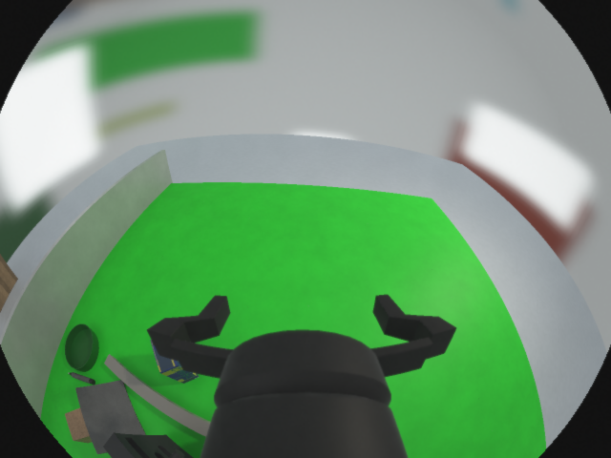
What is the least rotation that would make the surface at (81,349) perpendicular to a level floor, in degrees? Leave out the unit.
90

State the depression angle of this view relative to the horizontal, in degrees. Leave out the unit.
39

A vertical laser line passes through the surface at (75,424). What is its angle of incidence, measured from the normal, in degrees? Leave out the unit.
0

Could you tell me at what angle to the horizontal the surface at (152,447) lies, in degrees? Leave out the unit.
90

